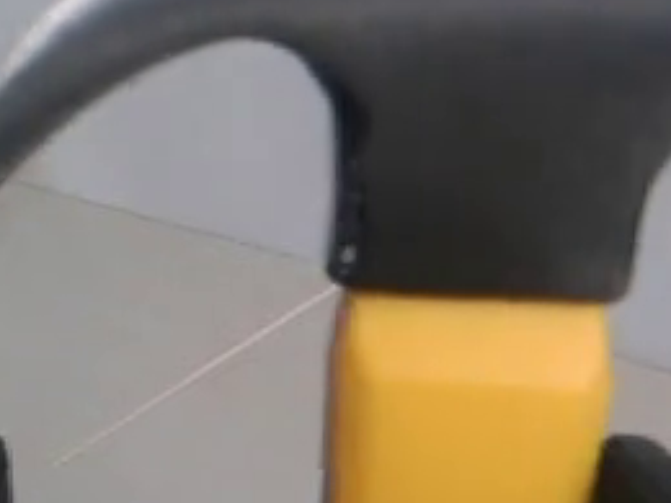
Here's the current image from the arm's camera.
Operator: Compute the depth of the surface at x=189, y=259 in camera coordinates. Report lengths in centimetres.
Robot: The camera is 103.1 centimetres from the surface at x=189, y=259.
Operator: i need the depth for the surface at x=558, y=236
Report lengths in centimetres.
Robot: 9.9 centimetres.
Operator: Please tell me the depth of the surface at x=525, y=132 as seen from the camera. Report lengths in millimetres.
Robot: Estimated at 94 millimetres.
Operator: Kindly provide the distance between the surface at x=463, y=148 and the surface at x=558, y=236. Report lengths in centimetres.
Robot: The distance is about 1.1 centimetres.
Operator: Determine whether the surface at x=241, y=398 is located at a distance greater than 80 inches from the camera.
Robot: no
